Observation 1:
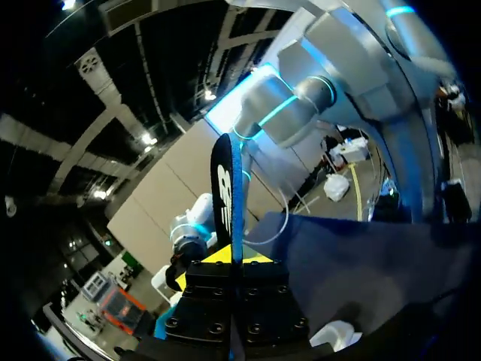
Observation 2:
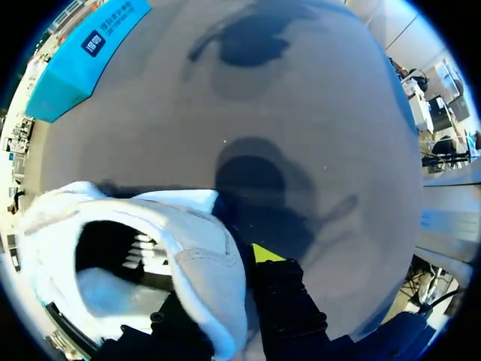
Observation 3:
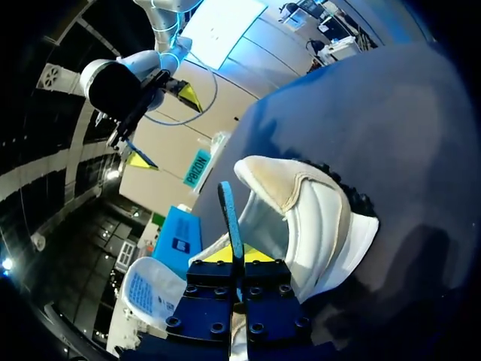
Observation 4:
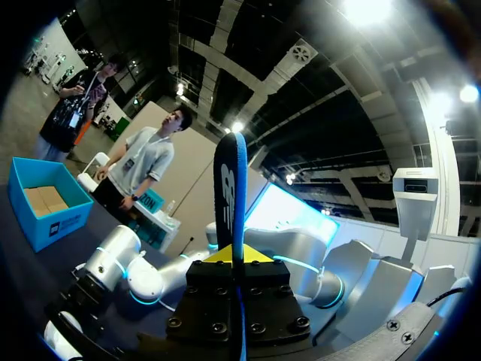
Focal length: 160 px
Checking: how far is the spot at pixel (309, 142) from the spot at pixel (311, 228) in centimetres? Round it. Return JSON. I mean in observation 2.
{"answer_cm": 9}
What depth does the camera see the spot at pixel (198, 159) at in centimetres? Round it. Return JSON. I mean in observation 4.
{"answer_cm": 217}
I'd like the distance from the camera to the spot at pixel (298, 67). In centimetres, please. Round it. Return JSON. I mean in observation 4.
{"answer_cm": 420}
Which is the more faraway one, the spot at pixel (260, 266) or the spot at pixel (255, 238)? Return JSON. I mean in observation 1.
{"answer": "spot at pixel (255, 238)"}
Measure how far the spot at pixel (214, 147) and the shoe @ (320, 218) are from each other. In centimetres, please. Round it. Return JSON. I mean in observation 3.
{"answer_cm": 170}
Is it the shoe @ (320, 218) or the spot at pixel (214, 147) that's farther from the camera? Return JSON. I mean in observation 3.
{"answer": "spot at pixel (214, 147)"}
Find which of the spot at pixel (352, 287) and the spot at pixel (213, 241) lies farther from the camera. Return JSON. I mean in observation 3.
{"answer": "spot at pixel (213, 241)"}
